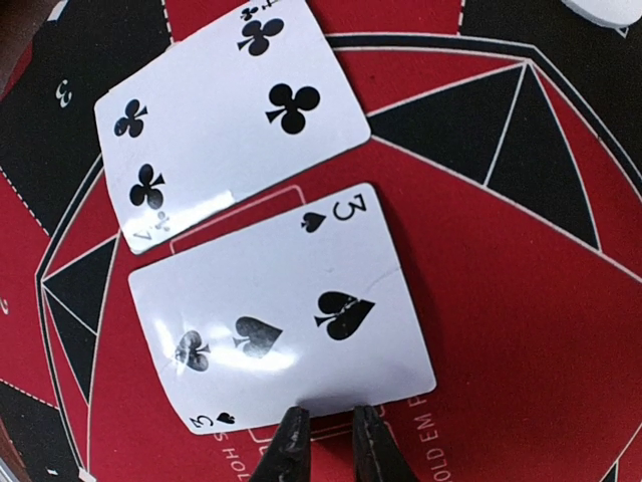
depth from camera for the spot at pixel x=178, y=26 around 0.097 m
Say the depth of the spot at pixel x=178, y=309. around 0.098 m
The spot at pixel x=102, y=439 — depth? around 0.114 m
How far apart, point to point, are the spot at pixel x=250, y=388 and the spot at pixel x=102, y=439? around 0.094 m
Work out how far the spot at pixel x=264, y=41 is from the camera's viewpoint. around 0.088 m
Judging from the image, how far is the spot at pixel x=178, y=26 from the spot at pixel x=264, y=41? around 0.038 m
